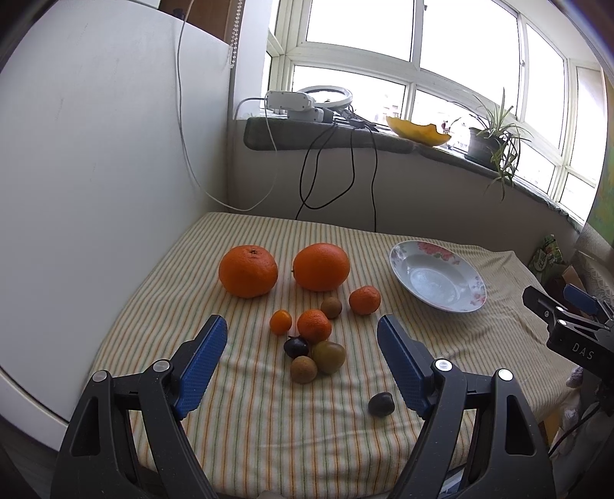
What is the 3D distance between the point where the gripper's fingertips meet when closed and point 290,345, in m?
0.103

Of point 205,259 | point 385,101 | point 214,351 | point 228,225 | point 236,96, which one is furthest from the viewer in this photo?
point 385,101

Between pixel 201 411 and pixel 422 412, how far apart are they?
18.3 cm

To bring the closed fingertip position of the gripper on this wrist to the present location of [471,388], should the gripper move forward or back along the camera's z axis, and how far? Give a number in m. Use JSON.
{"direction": "back", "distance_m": 0.074}

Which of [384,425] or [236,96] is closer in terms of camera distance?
[384,425]

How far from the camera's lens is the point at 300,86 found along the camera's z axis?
1051 mm

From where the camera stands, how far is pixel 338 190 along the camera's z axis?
565 mm

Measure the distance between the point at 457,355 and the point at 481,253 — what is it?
0.346 meters

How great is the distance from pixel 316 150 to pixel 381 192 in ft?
0.642

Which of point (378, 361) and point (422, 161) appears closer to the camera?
point (378, 361)

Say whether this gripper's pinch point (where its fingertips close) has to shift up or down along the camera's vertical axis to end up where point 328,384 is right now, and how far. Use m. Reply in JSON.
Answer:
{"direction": "down", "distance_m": 0.087}

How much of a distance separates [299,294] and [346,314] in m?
0.066

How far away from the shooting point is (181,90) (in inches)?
10.82

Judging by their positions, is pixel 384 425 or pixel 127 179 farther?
pixel 127 179

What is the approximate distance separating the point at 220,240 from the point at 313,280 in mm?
186

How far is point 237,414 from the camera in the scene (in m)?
0.163

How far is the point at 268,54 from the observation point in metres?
0.813

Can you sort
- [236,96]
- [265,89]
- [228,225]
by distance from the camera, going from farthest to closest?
[265,89]
[236,96]
[228,225]

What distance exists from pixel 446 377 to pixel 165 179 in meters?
0.392

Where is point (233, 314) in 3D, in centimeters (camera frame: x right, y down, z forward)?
(-8.0, 6.9, 25.9)

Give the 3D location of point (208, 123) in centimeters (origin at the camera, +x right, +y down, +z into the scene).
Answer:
(-19.3, -27.3, 40.6)

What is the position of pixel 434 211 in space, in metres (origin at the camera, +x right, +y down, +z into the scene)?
(0.371, -0.122, 0.580)

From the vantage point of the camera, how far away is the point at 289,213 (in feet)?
1.960

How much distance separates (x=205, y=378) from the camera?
8.1 cm

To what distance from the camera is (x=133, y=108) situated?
0.190 m

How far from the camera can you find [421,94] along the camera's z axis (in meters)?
0.983

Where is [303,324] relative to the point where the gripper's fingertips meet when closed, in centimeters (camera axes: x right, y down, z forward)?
(0.1, 3.4, 9.8)
